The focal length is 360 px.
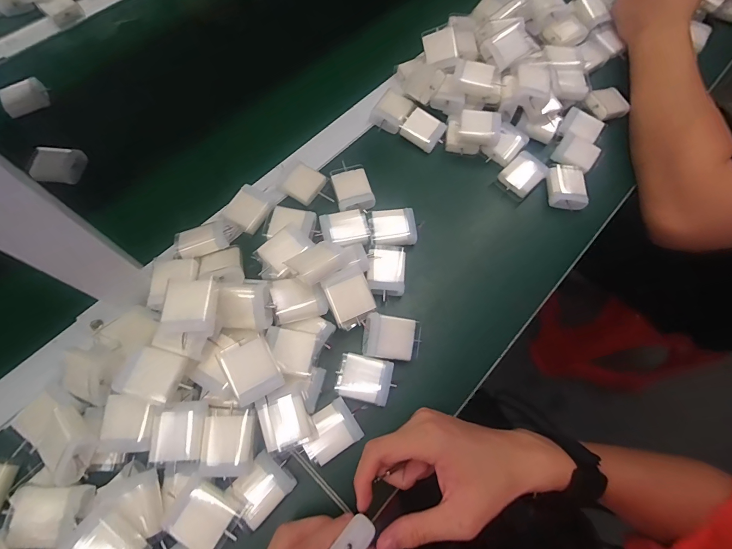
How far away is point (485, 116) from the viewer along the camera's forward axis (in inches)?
17.17

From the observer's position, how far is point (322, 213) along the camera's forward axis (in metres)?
0.413

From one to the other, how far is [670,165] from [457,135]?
236 mm

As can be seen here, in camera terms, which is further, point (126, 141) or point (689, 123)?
point (126, 141)

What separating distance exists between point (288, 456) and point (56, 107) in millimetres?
728

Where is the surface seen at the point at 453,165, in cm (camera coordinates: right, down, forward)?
(11.2, -13.9, 46.6)

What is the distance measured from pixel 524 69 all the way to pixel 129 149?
78.2 centimetres

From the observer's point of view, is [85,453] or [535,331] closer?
[85,453]

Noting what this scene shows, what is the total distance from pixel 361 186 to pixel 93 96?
0.635 m

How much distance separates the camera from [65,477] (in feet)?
0.960

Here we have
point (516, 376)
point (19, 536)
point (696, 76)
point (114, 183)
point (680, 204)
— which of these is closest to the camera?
point (19, 536)

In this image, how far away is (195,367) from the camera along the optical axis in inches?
12.81

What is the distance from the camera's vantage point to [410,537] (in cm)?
25.9

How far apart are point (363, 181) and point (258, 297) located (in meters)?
0.188

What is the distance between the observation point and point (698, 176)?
38.3cm

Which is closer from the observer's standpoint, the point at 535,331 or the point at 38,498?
the point at 38,498

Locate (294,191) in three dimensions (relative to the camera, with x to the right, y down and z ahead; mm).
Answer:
(-83, -95, 419)

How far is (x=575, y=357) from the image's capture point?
1.015m

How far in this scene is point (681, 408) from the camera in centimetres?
105.9

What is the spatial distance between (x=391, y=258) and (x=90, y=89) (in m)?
0.717

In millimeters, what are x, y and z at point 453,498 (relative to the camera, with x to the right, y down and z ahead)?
(66, 168, 273)

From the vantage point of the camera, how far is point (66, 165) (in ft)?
1.400

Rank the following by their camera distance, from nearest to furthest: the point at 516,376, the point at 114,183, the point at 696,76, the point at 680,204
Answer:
1. the point at 680,204
2. the point at 696,76
3. the point at 114,183
4. the point at 516,376
